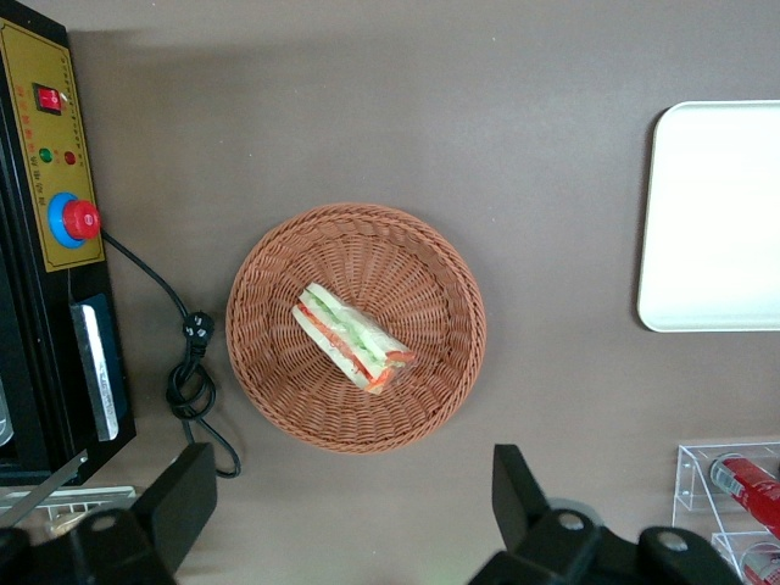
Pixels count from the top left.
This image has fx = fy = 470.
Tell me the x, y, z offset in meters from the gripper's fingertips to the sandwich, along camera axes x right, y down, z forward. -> -0.030, -0.012, 0.326
